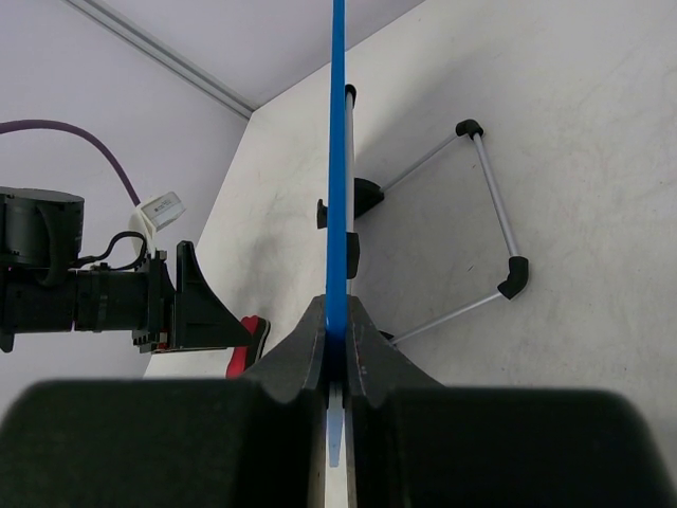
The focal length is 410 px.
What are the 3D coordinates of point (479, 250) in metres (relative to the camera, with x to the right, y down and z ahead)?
(0.094, -0.006, 0.276)

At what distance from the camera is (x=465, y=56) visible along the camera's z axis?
0.38m

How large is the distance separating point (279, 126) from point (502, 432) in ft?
2.34

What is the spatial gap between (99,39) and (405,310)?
2.465 ft

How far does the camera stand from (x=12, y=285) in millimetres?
324

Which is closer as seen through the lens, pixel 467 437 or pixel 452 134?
pixel 467 437

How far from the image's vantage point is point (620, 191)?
0.22 metres

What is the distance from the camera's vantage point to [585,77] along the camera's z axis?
26.8cm

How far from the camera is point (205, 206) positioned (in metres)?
0.83

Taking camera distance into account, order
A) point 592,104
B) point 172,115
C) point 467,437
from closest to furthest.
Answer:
point 467,437 → point 592,104 → point 172,115

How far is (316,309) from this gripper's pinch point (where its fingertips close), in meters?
0.02

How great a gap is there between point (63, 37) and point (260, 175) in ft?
1.34

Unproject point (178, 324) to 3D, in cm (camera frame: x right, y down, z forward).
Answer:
(-14.6, 5.8, 37.1)

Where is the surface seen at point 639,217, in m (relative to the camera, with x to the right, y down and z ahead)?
(0.153, -0.022, 0.209)

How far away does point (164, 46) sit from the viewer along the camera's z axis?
74.8 centimetres

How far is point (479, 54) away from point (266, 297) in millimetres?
334

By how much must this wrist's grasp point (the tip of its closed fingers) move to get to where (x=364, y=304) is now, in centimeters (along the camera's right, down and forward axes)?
(2.2, 2.0, 19.6)

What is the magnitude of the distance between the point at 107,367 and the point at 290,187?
480 millimetres

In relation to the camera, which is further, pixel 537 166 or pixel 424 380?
pixel 537 166

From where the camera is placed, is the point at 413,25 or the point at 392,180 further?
the point at 413,25

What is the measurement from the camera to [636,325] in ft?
0.63

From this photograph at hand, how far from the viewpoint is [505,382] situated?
22.8 centimetres

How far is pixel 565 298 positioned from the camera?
8.69 inches

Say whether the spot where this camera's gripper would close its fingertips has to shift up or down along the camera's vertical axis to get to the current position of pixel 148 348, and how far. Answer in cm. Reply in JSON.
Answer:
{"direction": "down", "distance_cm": 6.8}

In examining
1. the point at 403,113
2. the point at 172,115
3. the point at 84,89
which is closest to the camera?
the point at 403,113

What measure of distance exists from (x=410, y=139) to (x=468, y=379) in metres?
0.23

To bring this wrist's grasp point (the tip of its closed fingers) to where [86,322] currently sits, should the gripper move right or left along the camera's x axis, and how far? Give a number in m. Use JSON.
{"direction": "left", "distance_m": 0.216}
